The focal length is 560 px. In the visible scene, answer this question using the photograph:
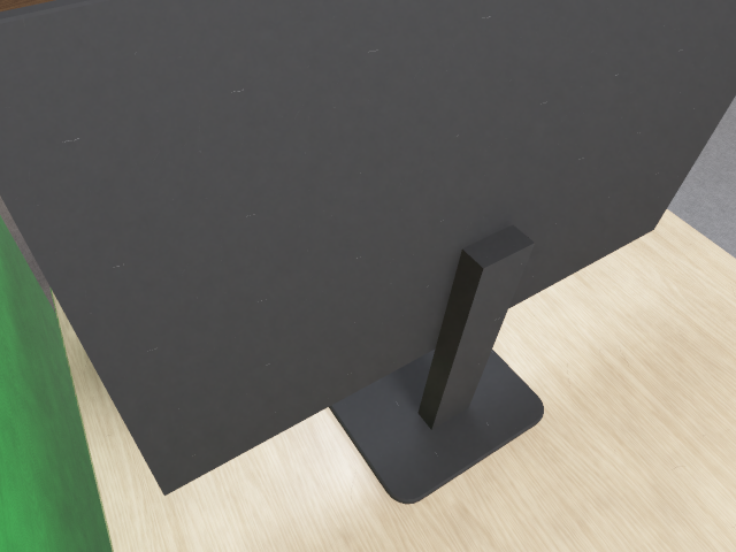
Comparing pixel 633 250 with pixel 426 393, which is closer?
pixel 426 393

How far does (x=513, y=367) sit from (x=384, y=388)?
16.9 centimetres

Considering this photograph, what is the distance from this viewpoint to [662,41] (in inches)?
16.83

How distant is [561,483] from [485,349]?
7.34 inches

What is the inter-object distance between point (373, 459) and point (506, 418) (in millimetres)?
164

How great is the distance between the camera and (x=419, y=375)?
2.265 feet

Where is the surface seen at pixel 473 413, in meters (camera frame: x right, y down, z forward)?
(0.121, 0.159, 0.661)

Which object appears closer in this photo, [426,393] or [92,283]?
[92,283]

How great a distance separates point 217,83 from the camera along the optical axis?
0.24m

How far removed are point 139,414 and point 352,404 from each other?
0.33 metres

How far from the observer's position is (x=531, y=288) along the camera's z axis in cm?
60.3

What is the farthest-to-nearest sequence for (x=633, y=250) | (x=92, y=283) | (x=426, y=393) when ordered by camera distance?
(x=633, y=250), (x=426, y=393), (x=92, y=283)

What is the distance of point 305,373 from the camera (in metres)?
0.45

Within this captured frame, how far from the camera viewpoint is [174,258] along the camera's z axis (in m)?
0.28

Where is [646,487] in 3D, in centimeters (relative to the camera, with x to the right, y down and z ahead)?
(29.8, 22.7, 63.0)

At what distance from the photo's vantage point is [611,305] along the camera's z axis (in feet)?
2.63

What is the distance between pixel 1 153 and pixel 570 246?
51.8 centimetres

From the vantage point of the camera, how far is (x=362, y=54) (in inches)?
10.72

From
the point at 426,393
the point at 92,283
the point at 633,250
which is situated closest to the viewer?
the point at 92,283

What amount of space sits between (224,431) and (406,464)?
0.25 meters

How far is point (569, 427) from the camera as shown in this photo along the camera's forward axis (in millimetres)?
670

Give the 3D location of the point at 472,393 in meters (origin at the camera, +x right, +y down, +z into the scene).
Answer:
(0.115, 0.132, 0.638)
